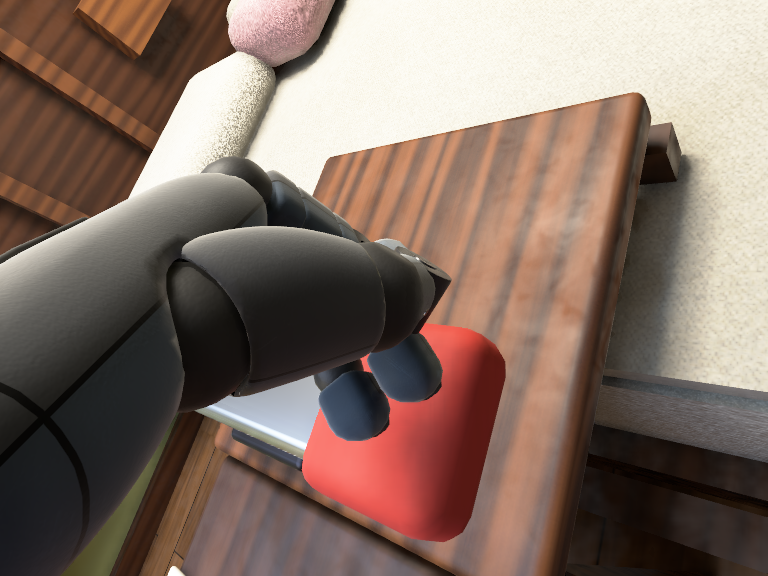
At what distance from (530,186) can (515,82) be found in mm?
325

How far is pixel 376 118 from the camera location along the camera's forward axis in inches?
35.87

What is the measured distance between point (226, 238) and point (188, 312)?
0.049ft

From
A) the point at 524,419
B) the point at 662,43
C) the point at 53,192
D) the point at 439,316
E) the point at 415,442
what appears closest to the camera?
the point at 415,442

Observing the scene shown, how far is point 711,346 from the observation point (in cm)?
42.4

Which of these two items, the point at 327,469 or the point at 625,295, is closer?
the point at 327,469

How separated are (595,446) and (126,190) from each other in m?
1.39

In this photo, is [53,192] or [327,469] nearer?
[327,469]

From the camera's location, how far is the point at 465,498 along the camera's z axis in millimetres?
165

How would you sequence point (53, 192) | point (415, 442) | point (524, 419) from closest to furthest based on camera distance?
point (415, 442) < point (524, 419) < point (53, 192)

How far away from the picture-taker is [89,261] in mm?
61

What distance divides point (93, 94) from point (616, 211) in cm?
140.5

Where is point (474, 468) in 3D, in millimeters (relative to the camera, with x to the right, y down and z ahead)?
(31, 62, 168)

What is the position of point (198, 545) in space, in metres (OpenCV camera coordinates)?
(-0.222, 0.308, 0.584)

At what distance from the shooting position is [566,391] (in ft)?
1.21

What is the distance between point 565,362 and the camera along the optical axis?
37.7cm

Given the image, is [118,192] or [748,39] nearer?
[748,39]

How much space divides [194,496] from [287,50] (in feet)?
5.18

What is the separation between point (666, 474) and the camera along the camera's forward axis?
67.3 cm

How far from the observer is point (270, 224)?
0.381 feet

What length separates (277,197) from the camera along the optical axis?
0.12 meters

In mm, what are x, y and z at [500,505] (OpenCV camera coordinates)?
(87, 162, 363)

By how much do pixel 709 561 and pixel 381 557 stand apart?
0.76m
